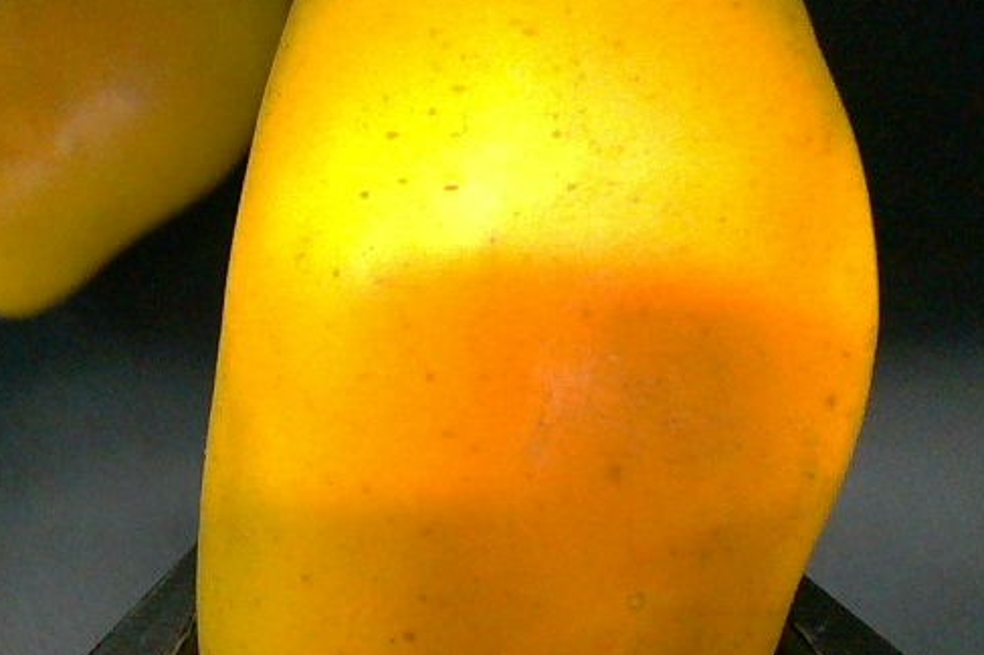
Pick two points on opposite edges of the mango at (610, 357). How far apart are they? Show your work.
Physical span ≈ 5.5 cm
Edge pixels: (219, 357), (871, 357)
Apparent span = 871 − 219 = 652 px
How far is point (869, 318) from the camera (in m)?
0.068
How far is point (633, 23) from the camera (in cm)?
6.2
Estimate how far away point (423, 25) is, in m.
0.063
